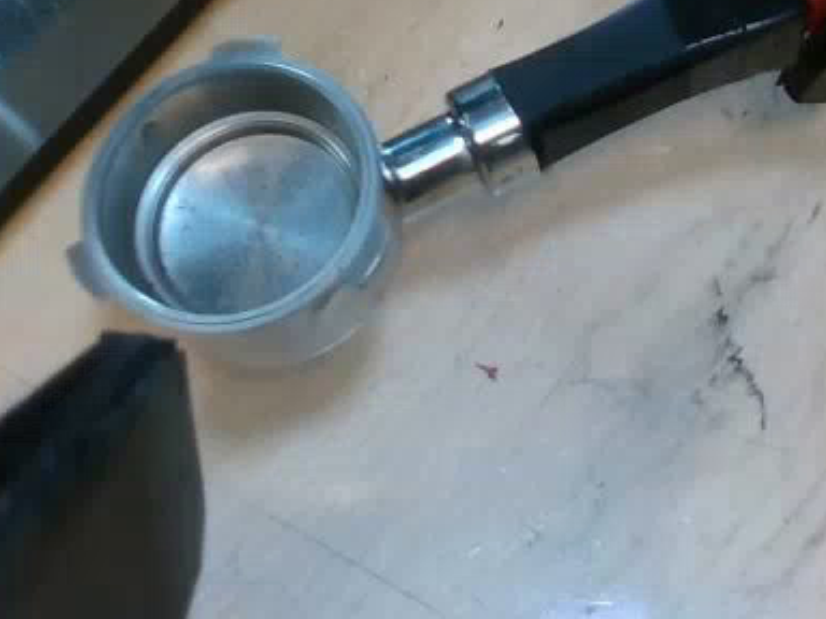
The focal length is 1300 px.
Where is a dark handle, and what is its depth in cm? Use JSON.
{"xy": [725, 22], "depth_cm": 29.2}
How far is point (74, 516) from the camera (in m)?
0.091
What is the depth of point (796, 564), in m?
0.296
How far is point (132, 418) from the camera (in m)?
0.101
